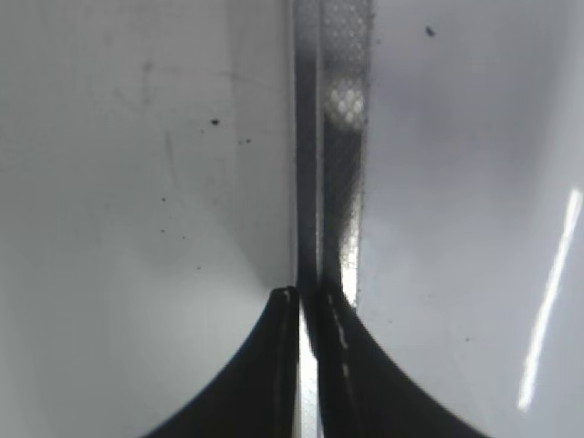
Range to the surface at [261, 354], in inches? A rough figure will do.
Depth: 3 inches.
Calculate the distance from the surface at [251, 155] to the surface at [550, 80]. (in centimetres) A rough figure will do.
They're about 7 centimetres apart.
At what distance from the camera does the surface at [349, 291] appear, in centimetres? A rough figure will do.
Around 12 centimetres.
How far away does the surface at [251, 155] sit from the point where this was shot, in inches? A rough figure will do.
4 inches from the camera.
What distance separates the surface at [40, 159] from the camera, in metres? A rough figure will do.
The depth is 0.10 metres.
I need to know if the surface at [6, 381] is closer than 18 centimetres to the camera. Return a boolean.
true
